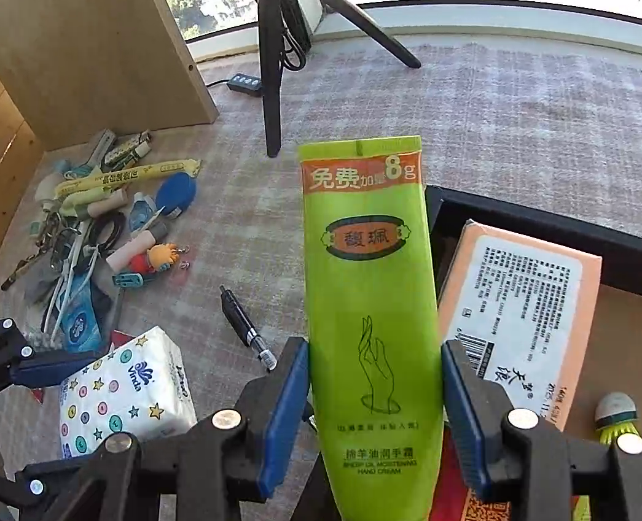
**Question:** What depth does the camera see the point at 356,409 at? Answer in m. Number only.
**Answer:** 0.109

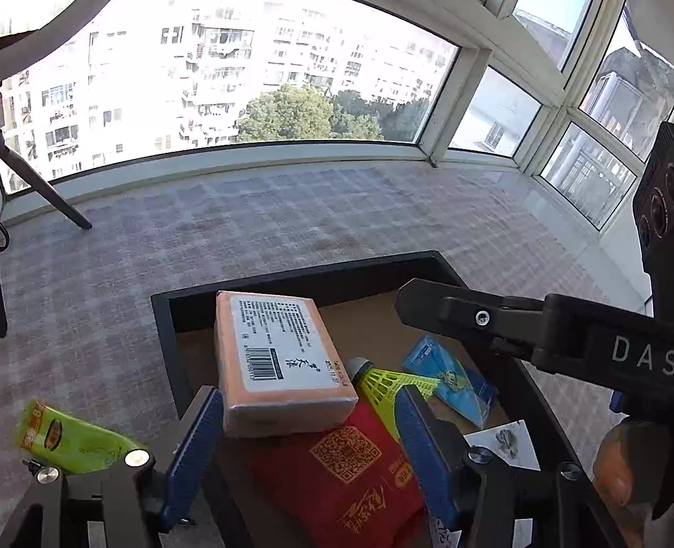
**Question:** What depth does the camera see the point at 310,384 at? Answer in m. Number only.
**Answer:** 0.195

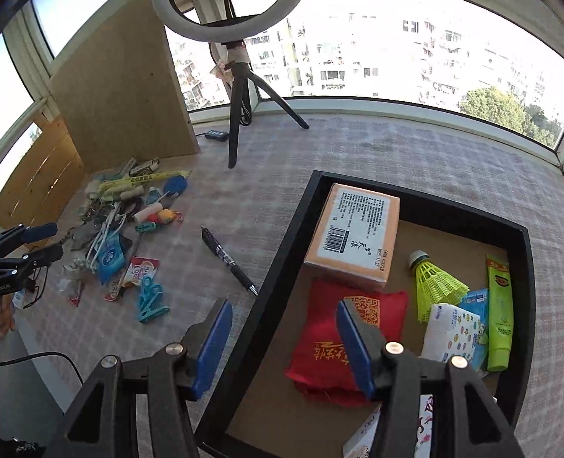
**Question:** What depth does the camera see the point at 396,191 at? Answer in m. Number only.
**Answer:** 0.260

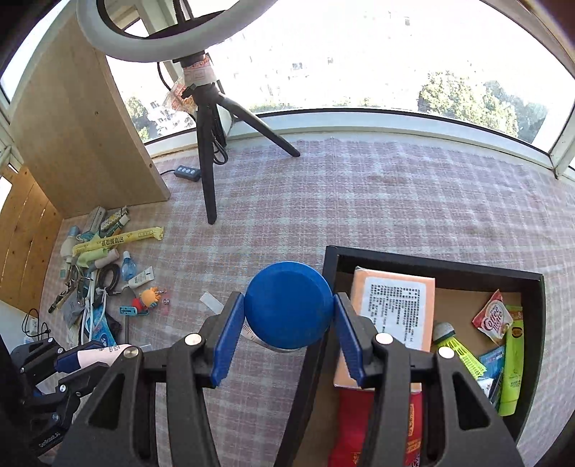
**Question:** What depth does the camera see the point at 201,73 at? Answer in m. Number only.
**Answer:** 0.170

